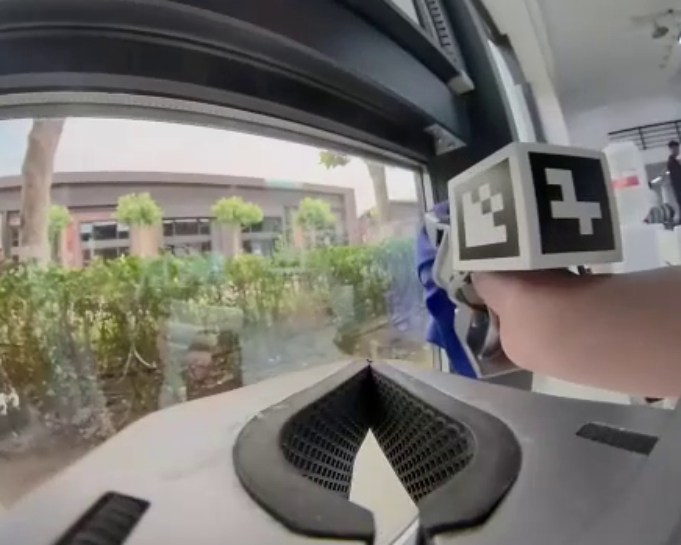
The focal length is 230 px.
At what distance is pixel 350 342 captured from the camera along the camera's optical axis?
0.872 ft

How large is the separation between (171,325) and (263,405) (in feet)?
0.429

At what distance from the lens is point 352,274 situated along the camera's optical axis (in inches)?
10.08

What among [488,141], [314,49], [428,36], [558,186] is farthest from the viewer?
[488,141]

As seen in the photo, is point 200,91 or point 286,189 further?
point 286,189

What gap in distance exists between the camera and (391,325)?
303 millimetres

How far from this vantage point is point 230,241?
17.9 centimetres

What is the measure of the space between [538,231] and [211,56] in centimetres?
21.8

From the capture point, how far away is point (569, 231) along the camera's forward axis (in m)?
0.080

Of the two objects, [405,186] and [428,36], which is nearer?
[428,36]

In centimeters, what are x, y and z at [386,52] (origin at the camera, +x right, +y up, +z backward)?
(3.4, 17.7, -13.9)

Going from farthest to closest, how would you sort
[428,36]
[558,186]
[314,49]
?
1. [428,36]
2. [314,49]
3. [558,186]

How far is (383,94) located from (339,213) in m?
0.122

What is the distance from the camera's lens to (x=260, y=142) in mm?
178

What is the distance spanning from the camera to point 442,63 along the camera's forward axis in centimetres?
17.3

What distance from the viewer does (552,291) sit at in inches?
4.04

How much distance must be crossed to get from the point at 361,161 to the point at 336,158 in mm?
34

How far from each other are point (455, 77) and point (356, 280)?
264 mm

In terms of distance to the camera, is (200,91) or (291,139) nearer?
(200,91)

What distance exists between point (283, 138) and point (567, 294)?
24.1cm

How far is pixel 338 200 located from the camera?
0.233m

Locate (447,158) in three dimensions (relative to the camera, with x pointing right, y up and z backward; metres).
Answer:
(0.143, 0.152, -0.272)

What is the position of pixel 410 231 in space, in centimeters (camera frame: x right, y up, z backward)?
(9.4, 5.4, -30.5)
